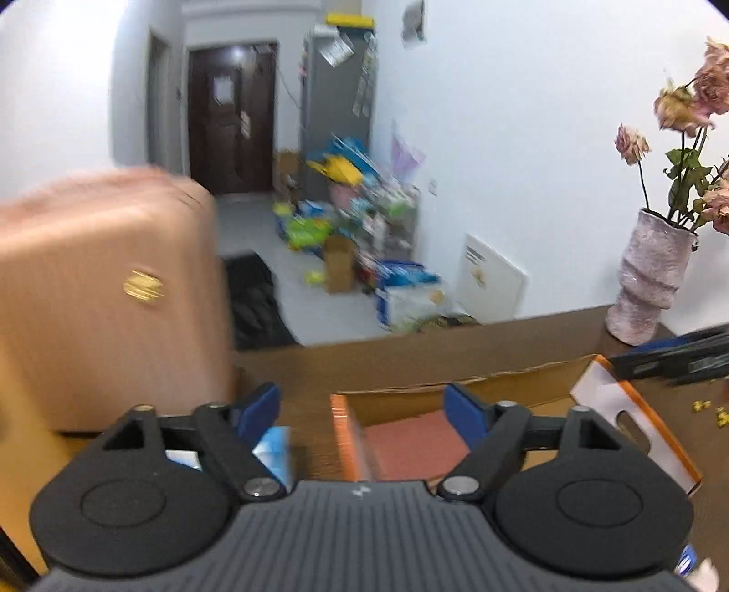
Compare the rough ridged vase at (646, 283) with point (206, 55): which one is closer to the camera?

the rough ridged vase at (646, 283)

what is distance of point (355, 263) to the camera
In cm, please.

206.9 cm

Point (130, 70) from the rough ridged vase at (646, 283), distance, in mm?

3148 mm

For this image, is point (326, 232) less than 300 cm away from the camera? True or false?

true

